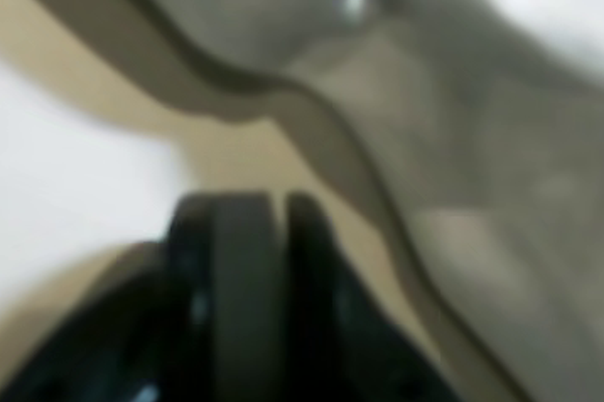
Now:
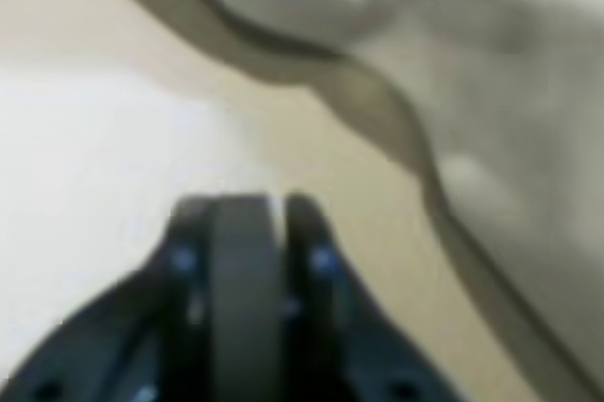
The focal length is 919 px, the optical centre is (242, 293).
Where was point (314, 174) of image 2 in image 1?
hidden
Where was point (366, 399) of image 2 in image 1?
on the gripper
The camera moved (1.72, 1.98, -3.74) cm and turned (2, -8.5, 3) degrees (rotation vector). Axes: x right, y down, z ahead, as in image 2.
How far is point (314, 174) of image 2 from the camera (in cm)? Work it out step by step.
In image 1: hidden, so can't triangulate
Estimated depth ≈ 15.6 cm
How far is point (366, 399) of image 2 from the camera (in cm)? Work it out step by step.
In image 1: it moves with the camera, so can't triangulate
Estimated depth ≈ 8.3 cm
